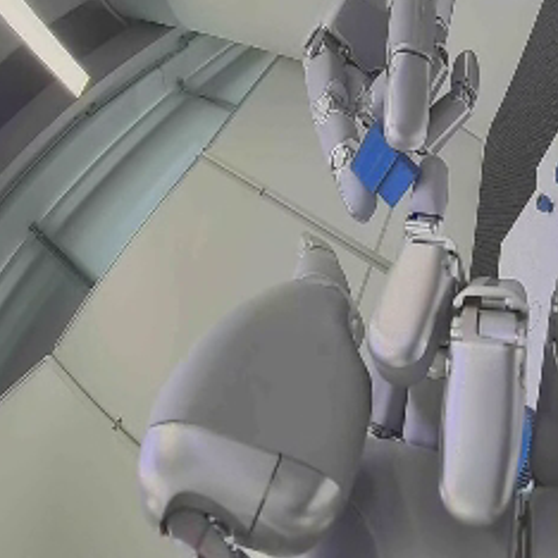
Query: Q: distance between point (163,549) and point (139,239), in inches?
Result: As the crow flies, point (163,549) to point (139,239) is 37.6 inches.
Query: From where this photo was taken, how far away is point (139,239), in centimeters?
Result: The estimated depth of point (139,239) from the camera is 134.3 centimeters.
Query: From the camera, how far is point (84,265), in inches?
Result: Along the camera's viewing axis, point (84,265) is 66.7 inches out.
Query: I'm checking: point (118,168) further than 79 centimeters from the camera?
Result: yep
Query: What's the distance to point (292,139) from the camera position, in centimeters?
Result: The z-distance from the camera to point (292,139) is 149.0 centimeters.
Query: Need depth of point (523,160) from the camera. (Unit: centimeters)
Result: From the viewpoint of this photo, point (523,160) is 35.4 centimeters away.
